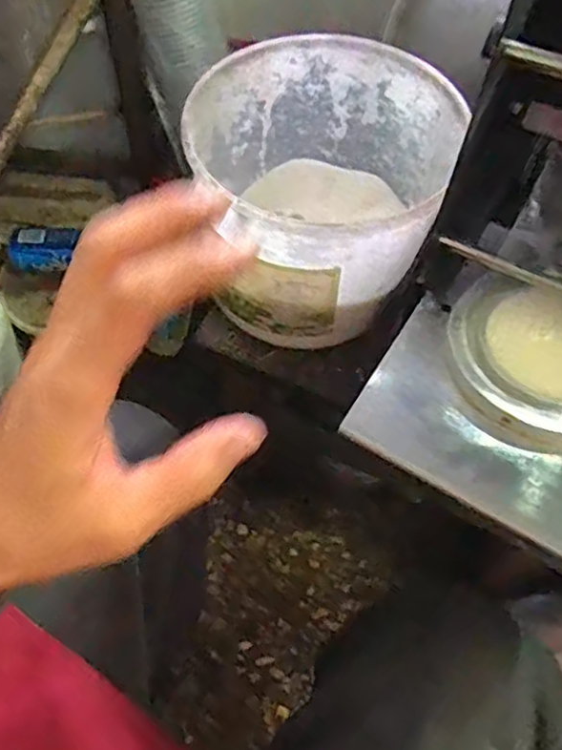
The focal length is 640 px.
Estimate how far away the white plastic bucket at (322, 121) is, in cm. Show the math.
Edges: (324, 32), (324, 348)
Actual size ≈ 26.5 cm
Size in pixels = 348 − 32 = 316 px
Depth = focal length × actual size / size in pixels = 640 × 26.5 / 316 = 53.7 cm
